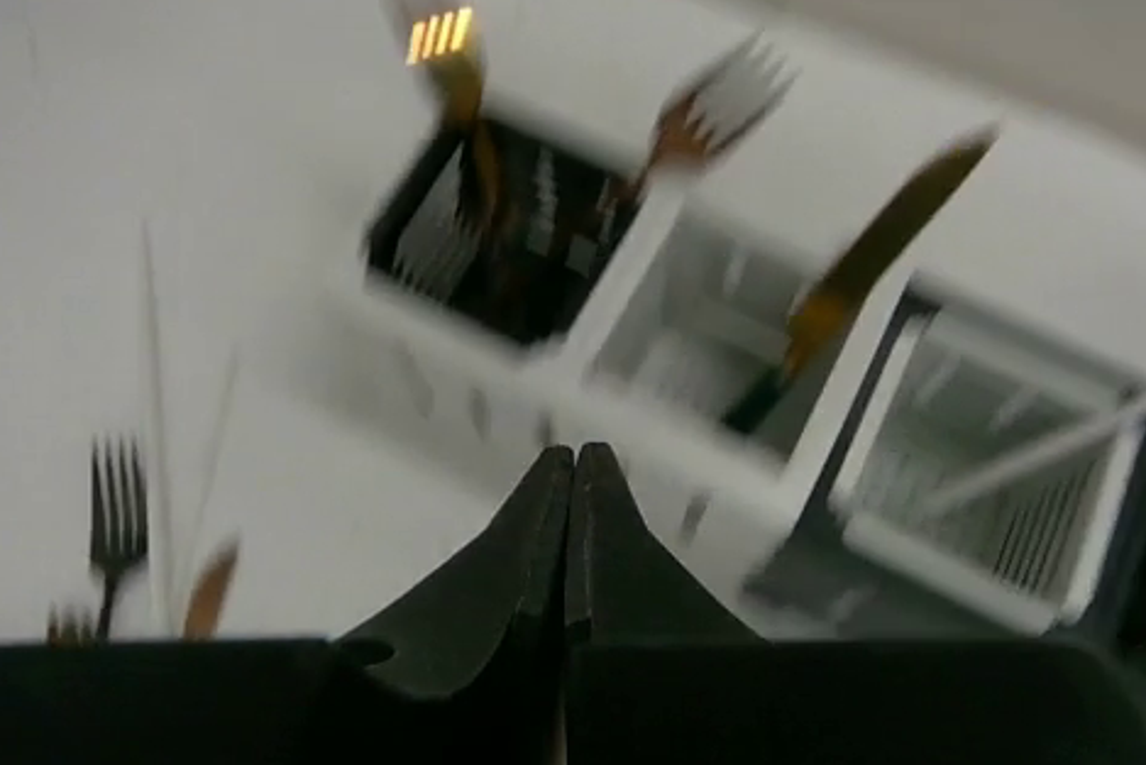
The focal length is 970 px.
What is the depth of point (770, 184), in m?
0.51
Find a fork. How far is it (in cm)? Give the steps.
Pixel: (118, 494)
Edge pixels: (118, 438), (118, 597)
Apparent span = 597 - 438 = 159 px
Actual span: about 7.3 cm
Distance from the camera = focal length * actual span / apparent span = 970 * 7.3 / 159 = 44.5 cm
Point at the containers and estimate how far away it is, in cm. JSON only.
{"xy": [719, 348], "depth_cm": 43.1}
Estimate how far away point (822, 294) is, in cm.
34.1
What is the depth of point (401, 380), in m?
0.39
